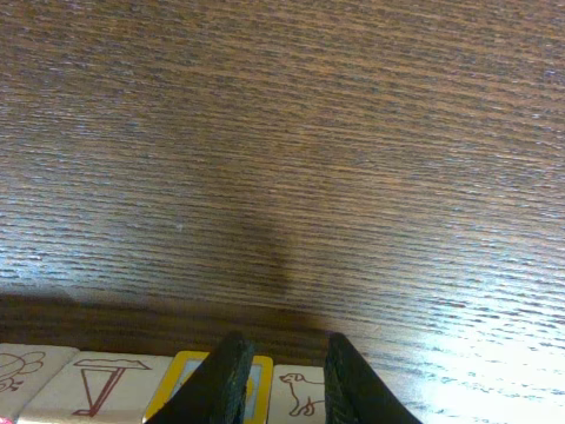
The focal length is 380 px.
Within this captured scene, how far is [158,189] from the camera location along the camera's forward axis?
4.37 inches

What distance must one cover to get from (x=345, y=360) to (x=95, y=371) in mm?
77

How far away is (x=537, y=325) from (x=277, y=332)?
0.079 meters

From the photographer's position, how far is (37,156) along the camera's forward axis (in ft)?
0.361

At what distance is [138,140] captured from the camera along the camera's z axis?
108mm

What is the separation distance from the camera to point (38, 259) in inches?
4.60

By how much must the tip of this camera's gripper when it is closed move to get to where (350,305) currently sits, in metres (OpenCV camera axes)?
(0.020, -0.006, 0.021)

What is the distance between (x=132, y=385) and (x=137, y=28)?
0.097 meters

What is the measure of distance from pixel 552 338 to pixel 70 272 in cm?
14.9

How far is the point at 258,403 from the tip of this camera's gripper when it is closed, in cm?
1.7

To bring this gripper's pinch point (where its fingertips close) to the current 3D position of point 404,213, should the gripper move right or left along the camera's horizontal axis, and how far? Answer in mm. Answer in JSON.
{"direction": "right", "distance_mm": 35}

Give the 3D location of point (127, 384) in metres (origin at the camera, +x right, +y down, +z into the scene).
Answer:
(-0.042, 0.047, 0.104)

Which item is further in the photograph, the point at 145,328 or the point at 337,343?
the point at 145,328

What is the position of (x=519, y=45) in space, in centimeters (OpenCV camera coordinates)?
(6.2, -4.4, 9.9)

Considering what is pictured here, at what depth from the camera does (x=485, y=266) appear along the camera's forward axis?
0.366 ft

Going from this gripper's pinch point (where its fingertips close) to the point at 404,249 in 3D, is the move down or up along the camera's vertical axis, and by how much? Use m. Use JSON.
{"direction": "up", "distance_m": 0.024}

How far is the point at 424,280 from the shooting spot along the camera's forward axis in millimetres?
113

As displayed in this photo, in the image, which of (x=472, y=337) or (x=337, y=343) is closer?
(x=337, y=343)

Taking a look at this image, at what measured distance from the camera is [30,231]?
0.378ft

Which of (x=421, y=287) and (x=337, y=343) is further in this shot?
(x=421, y=287)

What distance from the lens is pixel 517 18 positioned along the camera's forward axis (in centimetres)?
9.8

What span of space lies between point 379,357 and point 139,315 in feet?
0.250

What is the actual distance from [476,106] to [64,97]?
11.4cm

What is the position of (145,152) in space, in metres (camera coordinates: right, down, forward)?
(-0.039, -0.017, 0.109)

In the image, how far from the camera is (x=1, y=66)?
105 millimetres
